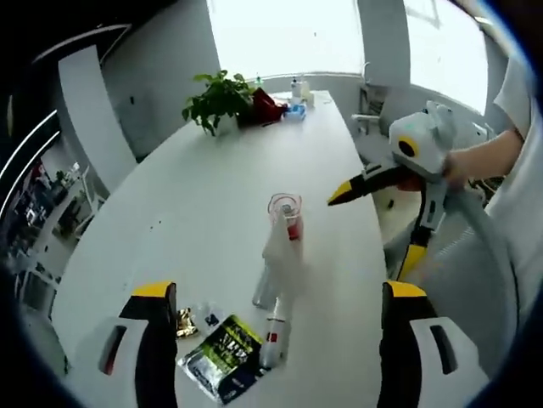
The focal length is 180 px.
[request] Depth to the spot at pixel (312, 153), please. [cm] Return JSON.
[reply] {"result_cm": 61}
[request] Depth to the spot at pixel (299, 285), please. [cm] Return JSON.
[reply] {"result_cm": 30}
[request] Depth to the spot at pixel (387, 82), please. [cm] Return JSON.
[reply] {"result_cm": 147}
[request] Depth to the spot at pixel (138, 303), please. [cm] Return JSON.
[reply] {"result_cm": 6}
[request] Depth to the spot at pixel (407, 293), please. [cm] Return JSON.
[reply] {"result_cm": 7}
[request] Depth to the spot at pixel (151, 291), please. [cm] Return JSON.
[reply] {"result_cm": 8}
